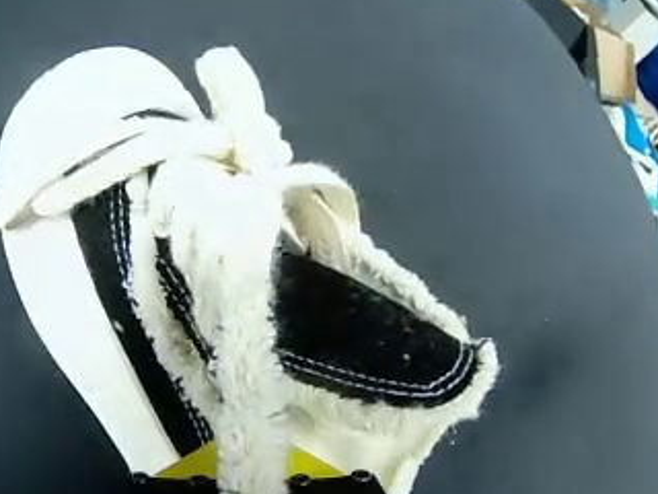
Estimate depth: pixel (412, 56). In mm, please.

354 mm.

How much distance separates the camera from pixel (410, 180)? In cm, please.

29.0 cm.

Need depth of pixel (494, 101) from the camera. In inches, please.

14.7 in.

